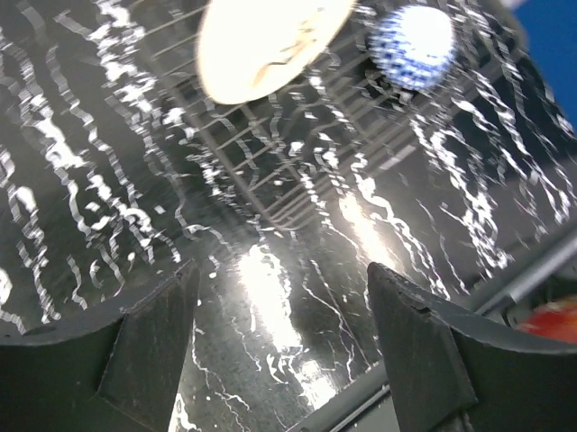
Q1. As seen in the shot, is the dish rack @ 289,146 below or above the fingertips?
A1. Above.

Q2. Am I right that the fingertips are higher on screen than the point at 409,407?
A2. Yes.

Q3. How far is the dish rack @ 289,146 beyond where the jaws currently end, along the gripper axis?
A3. Approx. 279 mm.

